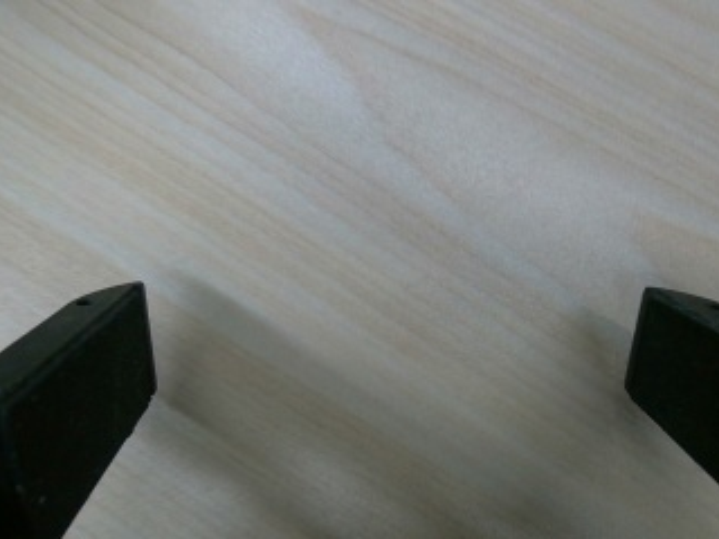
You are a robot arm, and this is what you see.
The distance between the camera and the spot at (x=704, y=252) comes out to 0.105 m.
The camera is separated from the spot at (x=412, y=140) by 0.107 m.
The distance from the camera to the spot at (x=250, y=257) is 0.104 m.
